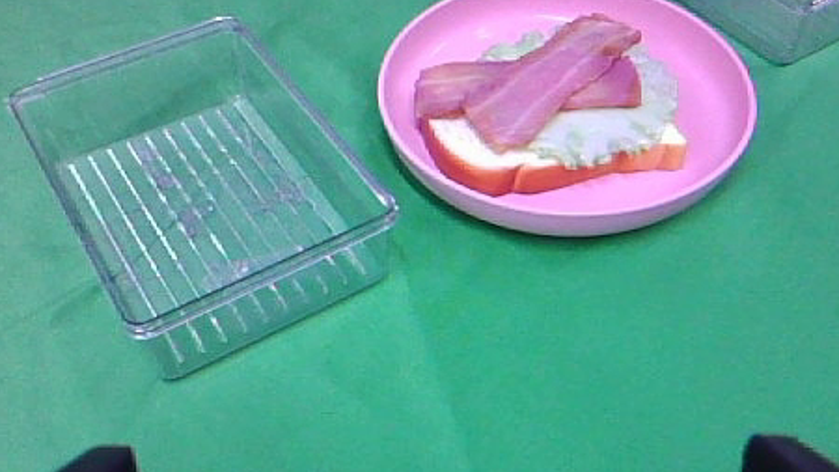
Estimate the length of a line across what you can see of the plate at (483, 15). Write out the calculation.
Actual size ≈ 20.9 cm
Edge pixels: (379, 106), (756, 106)
Apparent size = 756 − 379 = 377 px
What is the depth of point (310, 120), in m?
0.485
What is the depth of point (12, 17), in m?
0.615
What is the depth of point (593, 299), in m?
0.459
